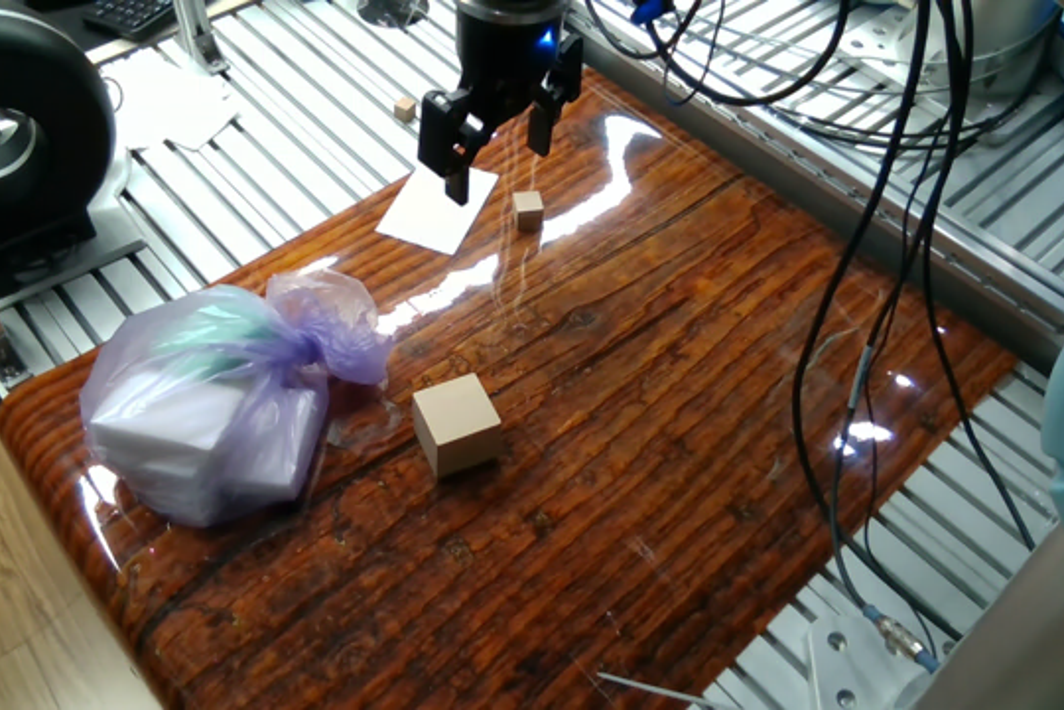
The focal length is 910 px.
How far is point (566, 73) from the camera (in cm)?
70.9
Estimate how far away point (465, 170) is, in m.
0.69
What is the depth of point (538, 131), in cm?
74.6
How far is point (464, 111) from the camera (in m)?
0.68
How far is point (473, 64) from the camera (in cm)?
63.1
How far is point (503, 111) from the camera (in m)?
0.66
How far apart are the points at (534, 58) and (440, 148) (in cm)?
9.1
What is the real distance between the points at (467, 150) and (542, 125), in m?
0.09
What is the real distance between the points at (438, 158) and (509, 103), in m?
0.07
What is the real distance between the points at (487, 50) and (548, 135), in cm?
13.5
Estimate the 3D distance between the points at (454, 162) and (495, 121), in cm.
4.3
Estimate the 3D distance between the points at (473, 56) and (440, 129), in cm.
5.4
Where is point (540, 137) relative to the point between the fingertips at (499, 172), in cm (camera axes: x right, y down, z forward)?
3.4, -3.0, 0.5
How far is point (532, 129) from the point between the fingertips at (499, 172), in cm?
4.7
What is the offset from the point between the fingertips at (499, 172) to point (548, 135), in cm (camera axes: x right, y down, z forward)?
4.0, -2.9, -0.4
